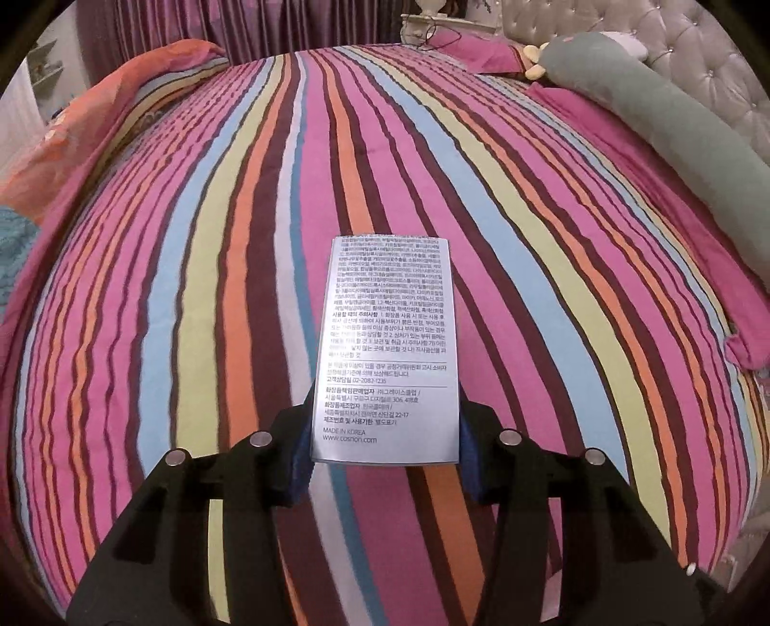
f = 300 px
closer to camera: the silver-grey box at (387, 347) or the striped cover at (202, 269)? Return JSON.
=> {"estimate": "silver-grey box"}
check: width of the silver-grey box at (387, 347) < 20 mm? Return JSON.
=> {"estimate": false}
